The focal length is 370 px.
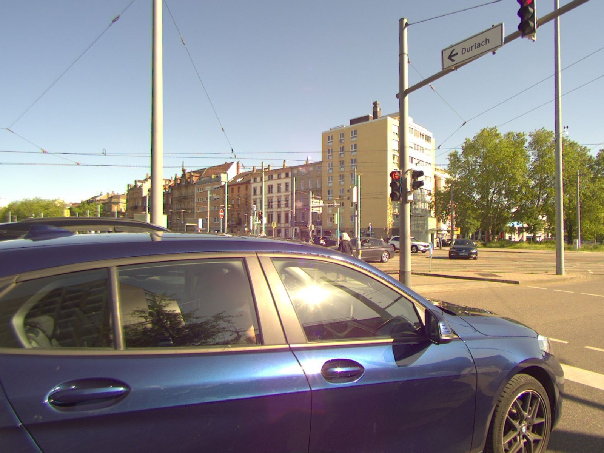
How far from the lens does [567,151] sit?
6328 cm

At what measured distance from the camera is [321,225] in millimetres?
77550

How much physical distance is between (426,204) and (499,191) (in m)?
12.8

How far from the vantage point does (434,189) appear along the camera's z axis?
2615 inches

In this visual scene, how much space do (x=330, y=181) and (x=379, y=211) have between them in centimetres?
1360

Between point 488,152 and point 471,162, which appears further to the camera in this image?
point 471,162

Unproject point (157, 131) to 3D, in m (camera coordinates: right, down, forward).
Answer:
(-3.28, -2.08, 8.53)

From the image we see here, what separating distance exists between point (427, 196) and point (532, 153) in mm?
21152

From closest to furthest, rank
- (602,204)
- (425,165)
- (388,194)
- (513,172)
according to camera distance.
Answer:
(388,194), (513,172), (602,204), (425,165)

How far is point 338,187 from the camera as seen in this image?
75093mm

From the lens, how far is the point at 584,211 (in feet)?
202

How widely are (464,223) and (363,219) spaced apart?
60.4 ft

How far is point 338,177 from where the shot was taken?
246ft

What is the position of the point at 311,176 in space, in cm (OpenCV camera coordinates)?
(208, -1026, 7991)

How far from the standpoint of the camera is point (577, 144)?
2773 inches

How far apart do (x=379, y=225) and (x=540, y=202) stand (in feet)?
91.6

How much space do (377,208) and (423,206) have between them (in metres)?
13.4

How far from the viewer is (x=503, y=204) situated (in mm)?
71312

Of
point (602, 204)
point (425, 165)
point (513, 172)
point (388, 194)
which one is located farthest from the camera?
point (425, 165)

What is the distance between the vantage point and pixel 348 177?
241ft

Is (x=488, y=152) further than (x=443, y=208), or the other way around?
(x=443, y=208)

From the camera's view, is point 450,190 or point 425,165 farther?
point 425,165

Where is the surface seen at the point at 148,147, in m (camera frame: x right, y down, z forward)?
(-3.45, -1.72, 8.47)
